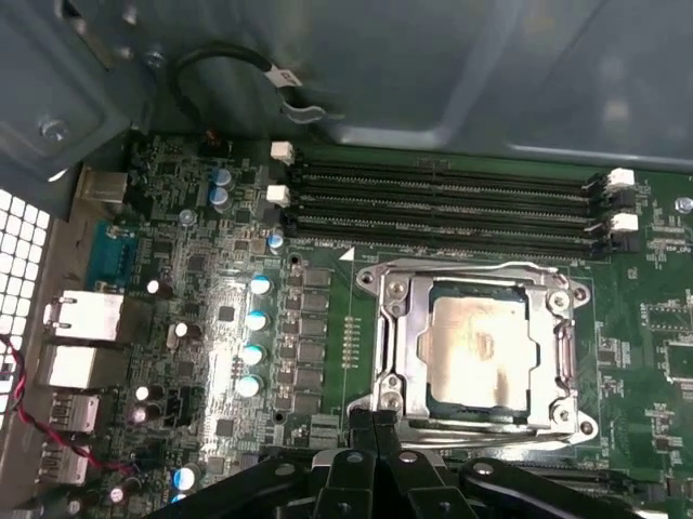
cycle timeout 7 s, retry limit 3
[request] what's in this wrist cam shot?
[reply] A green computer motherboard inside a grey metal case, with a processor in its socket, memory slots above it, and a black gripper at the bottom edge.
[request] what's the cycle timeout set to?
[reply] The cycle timeout is 7 s.
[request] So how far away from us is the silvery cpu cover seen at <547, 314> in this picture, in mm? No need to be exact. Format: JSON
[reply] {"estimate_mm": 180}
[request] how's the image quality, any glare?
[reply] It's a bit soft, with bright glare on the metal and parts of the board.
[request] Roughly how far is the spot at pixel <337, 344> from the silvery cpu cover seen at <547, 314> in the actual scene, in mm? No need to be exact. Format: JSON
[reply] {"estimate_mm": 89}
